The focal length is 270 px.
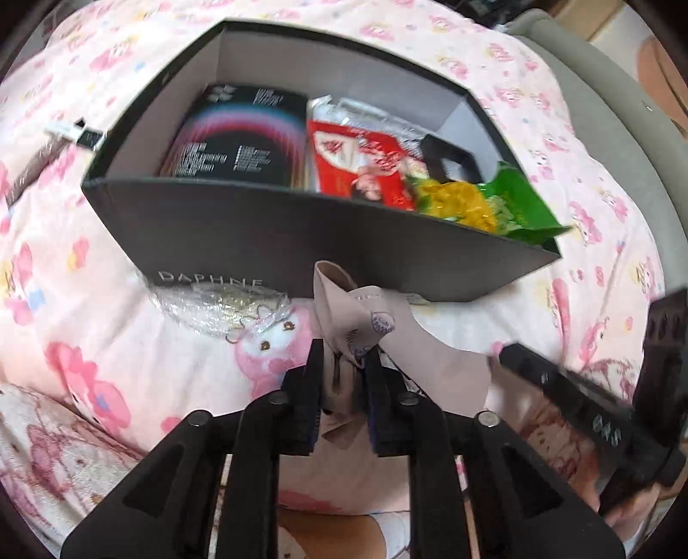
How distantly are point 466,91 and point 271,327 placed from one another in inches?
14.68

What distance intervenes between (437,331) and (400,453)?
0.488 ft

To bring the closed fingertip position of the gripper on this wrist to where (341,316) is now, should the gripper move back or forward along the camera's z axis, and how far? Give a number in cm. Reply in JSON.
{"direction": "back", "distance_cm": 2.6}

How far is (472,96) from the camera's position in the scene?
261mm

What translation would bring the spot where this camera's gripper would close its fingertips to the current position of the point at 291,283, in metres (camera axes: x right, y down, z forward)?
(-0.030, -0.034, 0.030)

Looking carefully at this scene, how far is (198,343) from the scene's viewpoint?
0.451 feet

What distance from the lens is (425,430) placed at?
0.208ft

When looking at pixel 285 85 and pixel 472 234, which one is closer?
pixel 472 234

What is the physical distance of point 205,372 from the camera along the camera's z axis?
0.133 meters

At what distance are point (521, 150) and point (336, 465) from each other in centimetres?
57.4

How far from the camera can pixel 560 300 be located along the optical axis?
0.246 m

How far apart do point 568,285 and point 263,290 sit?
1.200 ft

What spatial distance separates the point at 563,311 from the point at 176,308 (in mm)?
392

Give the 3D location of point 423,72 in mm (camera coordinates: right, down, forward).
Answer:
(102, -260, 241)

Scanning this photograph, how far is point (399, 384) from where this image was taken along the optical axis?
3.52 inches

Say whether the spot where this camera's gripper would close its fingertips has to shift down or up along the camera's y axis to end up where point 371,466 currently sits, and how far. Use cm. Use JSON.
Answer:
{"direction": "down", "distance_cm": 8.9}

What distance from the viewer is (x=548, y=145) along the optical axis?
0.420 metres

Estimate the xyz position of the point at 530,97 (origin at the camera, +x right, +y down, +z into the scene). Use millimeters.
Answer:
(551, -537, 472)

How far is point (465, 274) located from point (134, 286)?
0.716 feet

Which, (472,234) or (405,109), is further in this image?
(405,109)

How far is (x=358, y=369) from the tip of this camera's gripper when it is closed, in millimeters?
28

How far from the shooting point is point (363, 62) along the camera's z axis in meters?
0.227

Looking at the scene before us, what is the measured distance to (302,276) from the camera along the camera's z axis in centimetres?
15.3

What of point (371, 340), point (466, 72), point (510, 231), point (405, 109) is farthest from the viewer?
point (466, 72)

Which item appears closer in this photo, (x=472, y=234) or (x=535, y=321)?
(x=472, y=234)

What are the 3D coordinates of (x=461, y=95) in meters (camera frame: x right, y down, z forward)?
(0.164, -0.256, 0.268)

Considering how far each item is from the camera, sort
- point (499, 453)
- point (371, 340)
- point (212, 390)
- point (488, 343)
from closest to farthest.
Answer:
point (499, 453)
point (371, 340)
point (212, 390)
point (488, 343)
